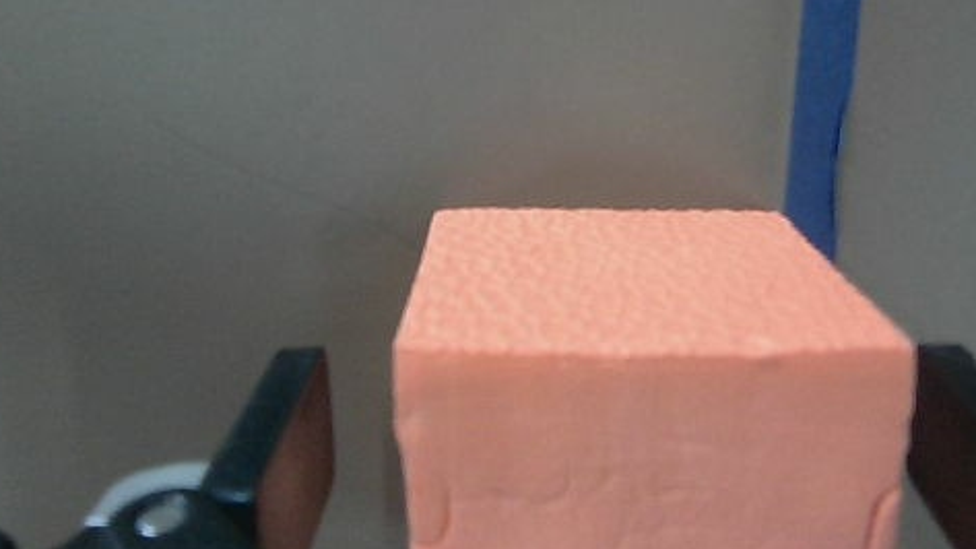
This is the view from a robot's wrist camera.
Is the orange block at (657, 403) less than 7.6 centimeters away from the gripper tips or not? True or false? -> true
